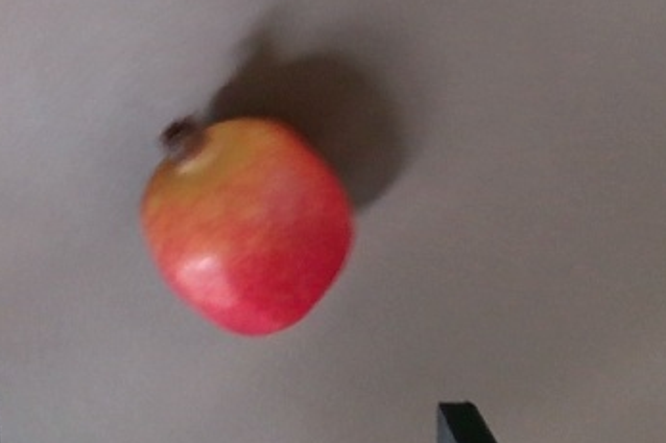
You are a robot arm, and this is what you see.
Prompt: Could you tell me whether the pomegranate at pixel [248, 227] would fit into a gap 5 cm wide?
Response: No.

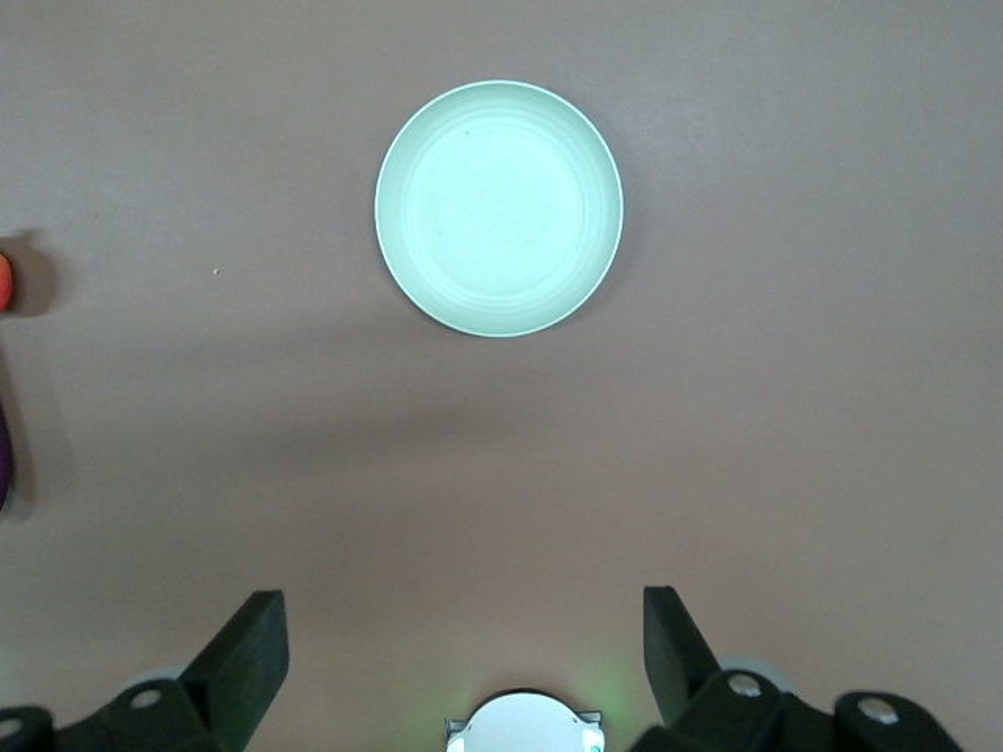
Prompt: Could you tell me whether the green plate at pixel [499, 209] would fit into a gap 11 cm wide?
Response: No.

